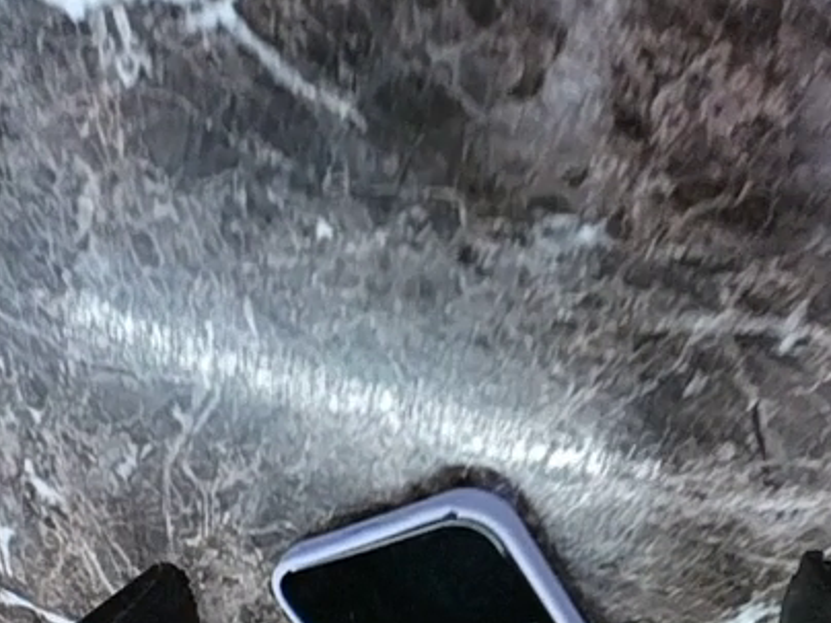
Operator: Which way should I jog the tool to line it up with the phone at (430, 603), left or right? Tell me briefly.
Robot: Left for the phone at (430, 603).
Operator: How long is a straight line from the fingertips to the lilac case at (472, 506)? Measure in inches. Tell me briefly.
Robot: About 2.9 inches from the lilac case at (472, 506).
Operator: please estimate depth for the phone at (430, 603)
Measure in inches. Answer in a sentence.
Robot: That's 6.8 inches.
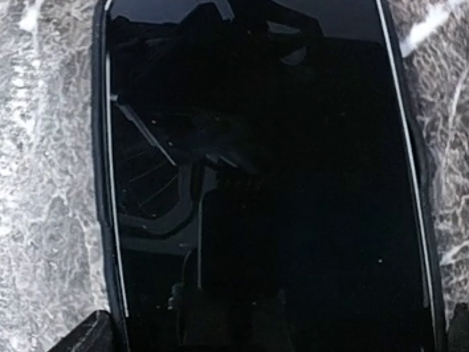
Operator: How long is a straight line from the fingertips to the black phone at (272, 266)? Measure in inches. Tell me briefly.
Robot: About 0.7 inches from the black phone at (272, 266).
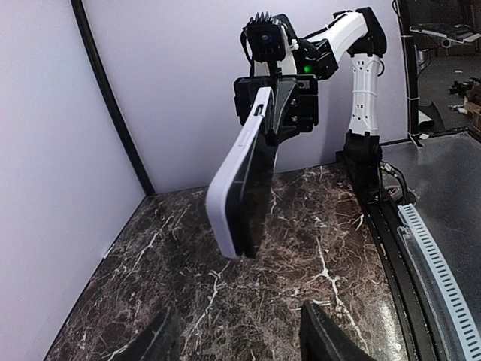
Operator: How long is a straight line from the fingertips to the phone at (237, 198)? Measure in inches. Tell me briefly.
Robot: About 2.8 inches from the phone at (237, 198).
